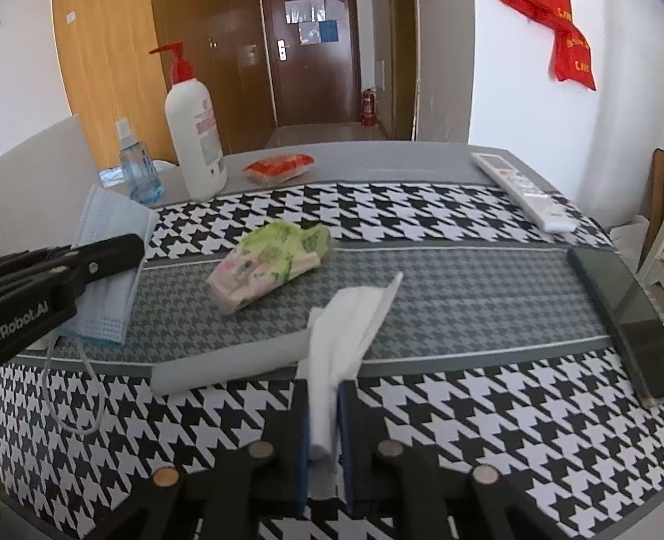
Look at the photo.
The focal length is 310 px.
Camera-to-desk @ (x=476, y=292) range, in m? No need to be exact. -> about 0.20 meters
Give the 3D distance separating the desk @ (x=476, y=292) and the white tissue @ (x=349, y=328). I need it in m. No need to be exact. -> about 0.11 meters
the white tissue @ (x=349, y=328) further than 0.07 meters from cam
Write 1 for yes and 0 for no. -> 1
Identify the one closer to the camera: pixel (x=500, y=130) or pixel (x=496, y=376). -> pixel (x=496, y=376)
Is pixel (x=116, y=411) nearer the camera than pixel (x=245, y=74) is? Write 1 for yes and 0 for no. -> 1
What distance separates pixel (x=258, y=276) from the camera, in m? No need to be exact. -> about 0.19 meters
